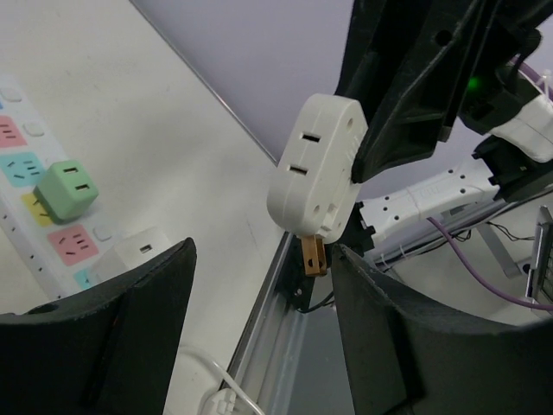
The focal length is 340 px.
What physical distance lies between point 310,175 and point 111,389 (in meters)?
0.084

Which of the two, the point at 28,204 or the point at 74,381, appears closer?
the point at 74,381

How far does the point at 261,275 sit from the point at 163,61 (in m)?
0.443

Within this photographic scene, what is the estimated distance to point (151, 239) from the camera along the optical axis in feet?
0.992

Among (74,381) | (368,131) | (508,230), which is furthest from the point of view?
(508,230)

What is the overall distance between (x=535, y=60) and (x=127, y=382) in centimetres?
76.1

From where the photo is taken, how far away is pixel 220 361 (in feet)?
1.295

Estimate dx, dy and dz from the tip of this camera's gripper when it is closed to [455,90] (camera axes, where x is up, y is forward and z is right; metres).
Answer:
(0.088, 0.048, 0.112)

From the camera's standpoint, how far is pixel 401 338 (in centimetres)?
6.8

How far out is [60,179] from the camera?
0.280 meters

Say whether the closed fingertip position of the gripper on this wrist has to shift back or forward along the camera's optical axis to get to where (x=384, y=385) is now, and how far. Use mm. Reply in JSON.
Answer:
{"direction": "back", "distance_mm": 71}

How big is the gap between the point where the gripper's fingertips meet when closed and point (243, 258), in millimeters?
378

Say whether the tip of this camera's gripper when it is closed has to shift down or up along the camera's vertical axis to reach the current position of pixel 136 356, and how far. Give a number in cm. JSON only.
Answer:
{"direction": "down", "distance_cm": 2.1}

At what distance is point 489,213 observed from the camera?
0.729m

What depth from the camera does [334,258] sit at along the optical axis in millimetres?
139

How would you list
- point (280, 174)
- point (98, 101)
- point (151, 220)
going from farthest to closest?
point (98, 101), point (151, 220), point (280, 174)

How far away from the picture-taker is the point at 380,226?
51.1 cm

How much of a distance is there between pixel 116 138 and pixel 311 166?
1.346ft

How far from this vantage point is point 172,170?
19.76 inches

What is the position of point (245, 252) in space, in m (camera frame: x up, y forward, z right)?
(-0.068, 0.532, -0.046)

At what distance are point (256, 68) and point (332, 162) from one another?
2.276ft

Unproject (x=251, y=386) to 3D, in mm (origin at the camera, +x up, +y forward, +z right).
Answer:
(-213, 406, -28)

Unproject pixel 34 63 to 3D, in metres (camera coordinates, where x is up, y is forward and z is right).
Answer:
(0.181, 0.415, -0.298)

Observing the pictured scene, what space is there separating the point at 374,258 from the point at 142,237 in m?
0.702

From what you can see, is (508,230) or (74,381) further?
(508,230)

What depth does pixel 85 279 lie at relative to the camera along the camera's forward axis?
29.7cm

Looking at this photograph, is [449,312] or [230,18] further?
[230,18]
